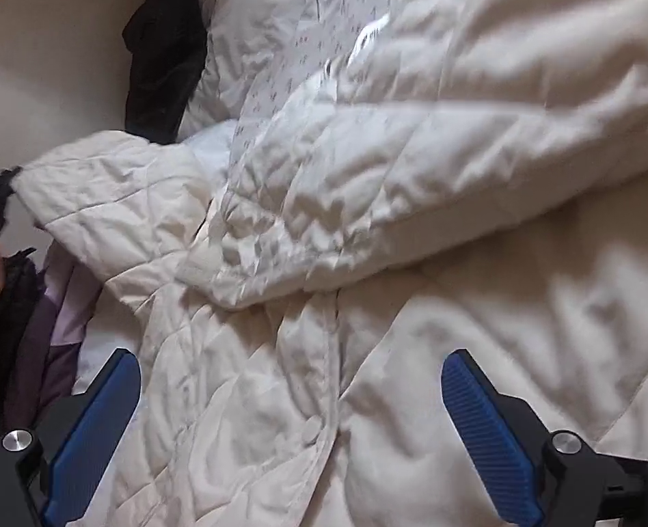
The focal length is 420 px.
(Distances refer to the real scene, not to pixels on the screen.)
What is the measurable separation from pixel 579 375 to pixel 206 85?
74.2 centimetres

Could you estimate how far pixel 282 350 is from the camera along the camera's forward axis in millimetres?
237

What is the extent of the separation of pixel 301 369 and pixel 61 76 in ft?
3.199

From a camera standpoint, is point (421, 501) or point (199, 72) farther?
point (199, 72)

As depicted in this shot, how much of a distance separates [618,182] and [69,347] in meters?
0.552

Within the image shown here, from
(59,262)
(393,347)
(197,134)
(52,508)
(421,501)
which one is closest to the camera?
(52,508)

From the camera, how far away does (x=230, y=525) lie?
0.590 ft

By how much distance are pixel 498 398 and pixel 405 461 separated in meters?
0.066

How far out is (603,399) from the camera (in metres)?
0.090

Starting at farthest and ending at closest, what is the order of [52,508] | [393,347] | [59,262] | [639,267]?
[59,262] → [393,347] → [639,267] → [52,508]

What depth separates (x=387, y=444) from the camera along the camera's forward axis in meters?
0.154

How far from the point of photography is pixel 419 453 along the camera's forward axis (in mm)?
139

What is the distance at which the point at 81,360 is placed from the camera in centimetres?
45.5

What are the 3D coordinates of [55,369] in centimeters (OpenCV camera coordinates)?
(-33.3, 13.7, 44.7)

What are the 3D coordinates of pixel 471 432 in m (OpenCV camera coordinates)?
(0.038, 0.042, 0.097)

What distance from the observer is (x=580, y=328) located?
0.103 meters

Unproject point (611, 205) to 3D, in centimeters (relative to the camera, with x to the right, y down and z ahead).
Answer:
(8.7, -1.6, 10.7)

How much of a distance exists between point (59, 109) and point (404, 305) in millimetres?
957

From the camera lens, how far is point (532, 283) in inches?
4.91

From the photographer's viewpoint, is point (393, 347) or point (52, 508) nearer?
point (52, 508)

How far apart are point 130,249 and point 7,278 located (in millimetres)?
232

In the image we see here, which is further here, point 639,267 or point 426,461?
point 426,461

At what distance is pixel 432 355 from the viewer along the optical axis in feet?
0.499
